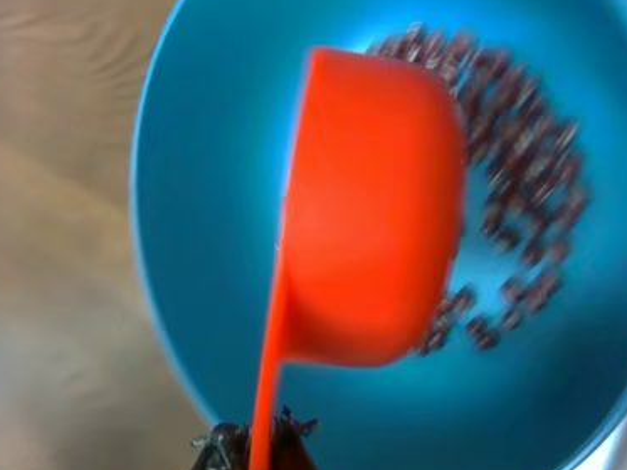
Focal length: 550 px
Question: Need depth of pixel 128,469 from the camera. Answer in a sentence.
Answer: From the look of it, pixel 128,469 is 16.3 in from the camera.

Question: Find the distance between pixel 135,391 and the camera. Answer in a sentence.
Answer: The depth of pixel 135,391 is 15.7 in.

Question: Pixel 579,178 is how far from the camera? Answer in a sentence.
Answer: Pixel 579,178 appears at a camera distance of 6.4 in.

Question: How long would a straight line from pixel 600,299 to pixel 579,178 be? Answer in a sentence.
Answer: The distance separating pixel 600,299 and pixel 579,178 is roughly 1.4 in.

